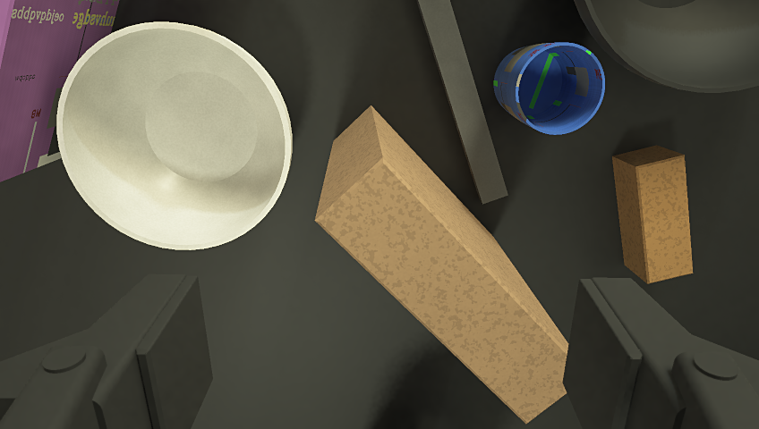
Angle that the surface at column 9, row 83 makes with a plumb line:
0°
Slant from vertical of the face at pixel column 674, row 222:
90°
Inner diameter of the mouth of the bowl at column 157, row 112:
3.2 in
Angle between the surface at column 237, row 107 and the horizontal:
0°
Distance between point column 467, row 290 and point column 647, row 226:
5.4 in
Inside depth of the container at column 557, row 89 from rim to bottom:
1.5 in
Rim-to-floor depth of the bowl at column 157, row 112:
1.4 in
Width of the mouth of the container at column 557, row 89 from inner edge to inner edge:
1.3 in
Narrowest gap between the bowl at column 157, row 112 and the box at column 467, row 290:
0.6 in
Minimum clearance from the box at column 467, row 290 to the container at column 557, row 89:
1.6 in
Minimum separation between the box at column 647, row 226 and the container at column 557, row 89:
1.5 in
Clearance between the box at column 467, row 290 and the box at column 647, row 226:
2.4 in
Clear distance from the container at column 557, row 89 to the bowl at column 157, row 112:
3.4 in
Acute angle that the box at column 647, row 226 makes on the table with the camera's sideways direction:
76°
